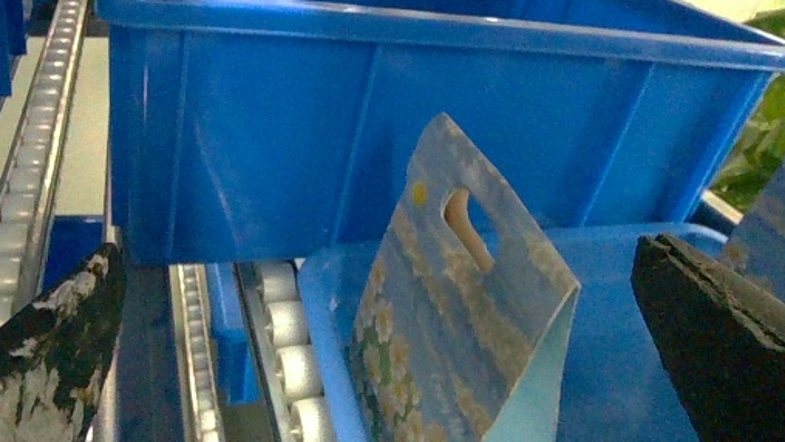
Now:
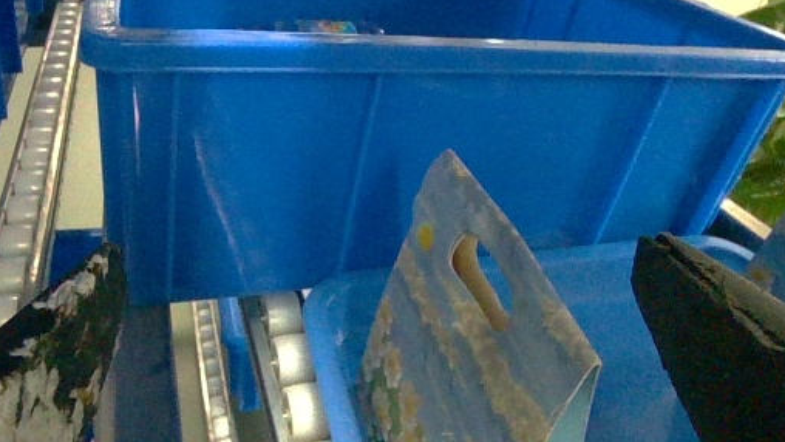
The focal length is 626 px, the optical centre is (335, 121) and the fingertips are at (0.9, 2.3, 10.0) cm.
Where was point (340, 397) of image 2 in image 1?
[333, 358]
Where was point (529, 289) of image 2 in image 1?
[515, 229]
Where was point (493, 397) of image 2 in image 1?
[480, 334]
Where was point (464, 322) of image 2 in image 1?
[454, 268]
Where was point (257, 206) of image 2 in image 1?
[258, 172]
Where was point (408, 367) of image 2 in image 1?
[399, 319]
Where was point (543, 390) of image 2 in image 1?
[526, 317]
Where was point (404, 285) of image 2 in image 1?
[397, 243]
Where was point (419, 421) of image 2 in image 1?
[409, 368]
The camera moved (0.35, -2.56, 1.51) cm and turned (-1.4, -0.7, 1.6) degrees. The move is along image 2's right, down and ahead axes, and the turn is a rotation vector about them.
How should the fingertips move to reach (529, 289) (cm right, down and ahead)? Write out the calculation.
Same point in image 1: (515, 229)
Lens distortion: small
Corrected for the turn = (515, 229) rotated by (1.4, 0.7, -1.6) degrees = (525, 209)
Parallax in y = 209 - 289 = -80 px
Pixels from centre = 209 - 121 = 88 px
Depth = (focal length · move down - pixels from centre · move ahead) / parallax = (626 · (-2.56) - 88 · 1.51) / (-80) = (-1602.56 - 132.88) / (-80) = -1735.44 / (-80) = 21.7 cm
Right of the camera = (x - centre x) · depth / focal length = (529 - 335) · 21.7 / 626 = 6.7 cm
Down from the camera = (y - centre y) · depth / focal length = (289 - 121) · 21.7 / 626 = 5.8 cm
From the fingertips = (right, down, depth) - fingertips = (6.7, 5.8, 21.7) - (0.9, 2.3, 10.0) = (5.8, 3.5, 11.7) cm
Would closing now pinch that exact spot? no
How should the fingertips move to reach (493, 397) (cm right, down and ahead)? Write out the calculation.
Same point in image 1: (480, 334)
Lens distortion: small
Corrected for the turn = (480, 334) rotated by (1.4, 0.7, -1.6) degrees = (493, 313)
Parallax in y = 313 - 397 = -84 px
Pixels from centre = 313 - 121 = 192 px
Depth = (focal length · move down - pixels from centre · move ahead) / parallax = (626 · (-2.56) - 192 · 1.51) / (-84) = (-1602.56 - 289.92) / (-84) = -1892.48 / (-84) = 22.5 cm
Right of the camera = (x - centre x) · depth / focal length = (493 - 335) · 22.5 / 626 = 5.7 cm
Down from the camera = (y - centre y) · depth / focal length = (397 - 121) · 22.5 / 626 = 9.9 cm
From the fingertips = (right, down, depth) - fingertips = (5.7, 9.9, 22.5) - (0.9, 2.3, 10.0) = (4.8, 7.6, 12.5) cm
Would closing now pinch that exact spot? no
